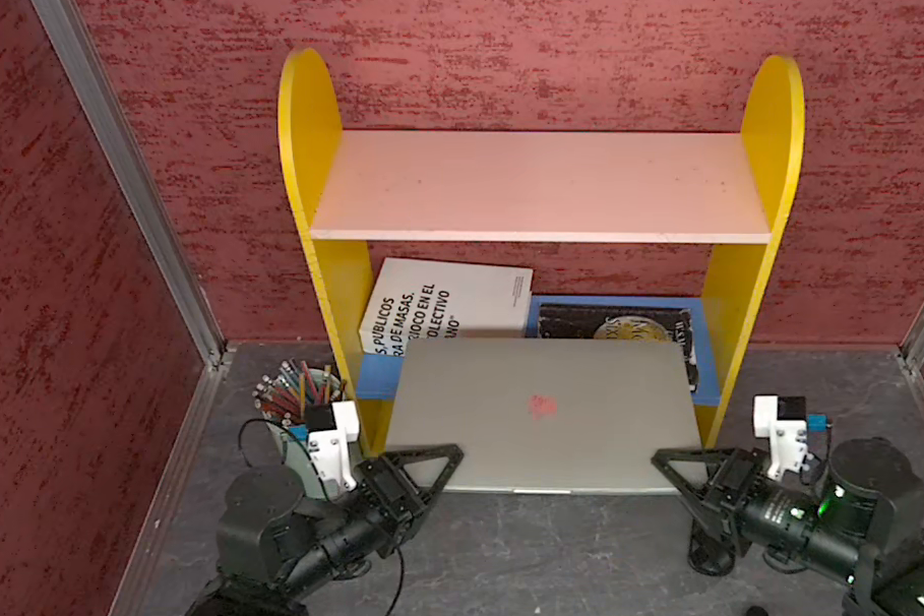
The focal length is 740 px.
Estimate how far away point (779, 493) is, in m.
0.620
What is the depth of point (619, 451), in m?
0.694
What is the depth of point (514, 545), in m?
0.997
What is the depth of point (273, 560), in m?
0.539
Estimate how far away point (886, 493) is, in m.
0.516
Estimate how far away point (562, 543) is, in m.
1.001
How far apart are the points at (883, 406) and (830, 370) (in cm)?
9.9
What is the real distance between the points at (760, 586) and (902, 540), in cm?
45.1
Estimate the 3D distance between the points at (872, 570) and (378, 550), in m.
0.397
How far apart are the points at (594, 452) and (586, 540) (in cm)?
33.8
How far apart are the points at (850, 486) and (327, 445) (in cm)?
43.7
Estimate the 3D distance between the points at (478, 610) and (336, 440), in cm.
37.2
